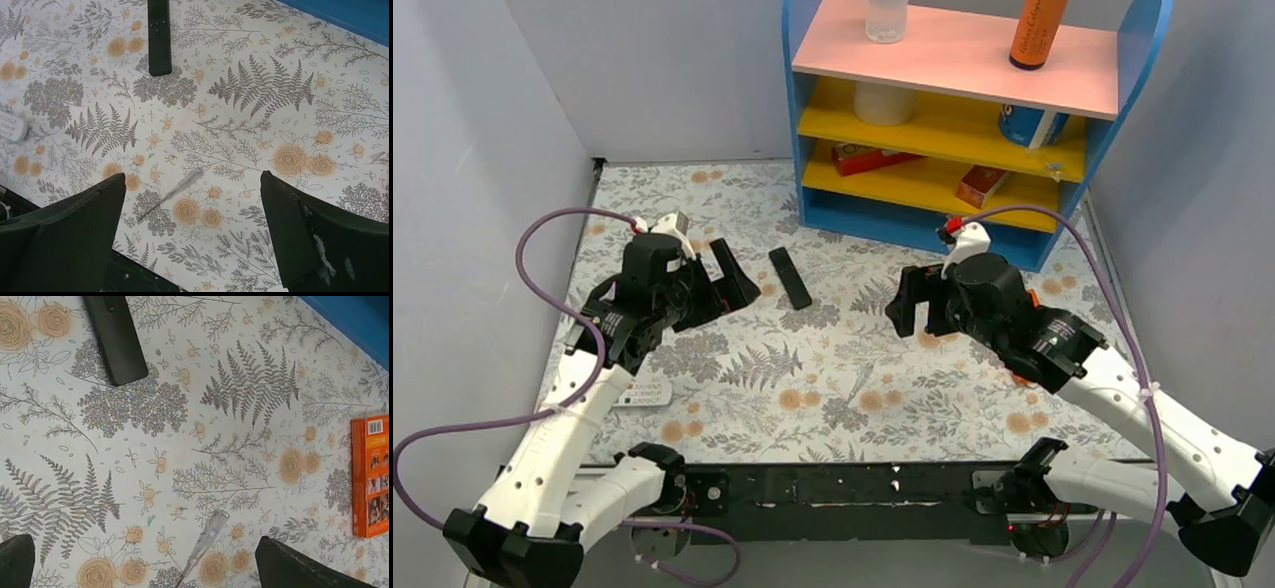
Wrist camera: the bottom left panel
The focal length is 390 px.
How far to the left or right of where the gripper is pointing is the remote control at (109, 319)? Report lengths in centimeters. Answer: 3.6 centimeters left, approximately.
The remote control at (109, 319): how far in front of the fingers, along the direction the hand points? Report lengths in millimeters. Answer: 262 millimeters.
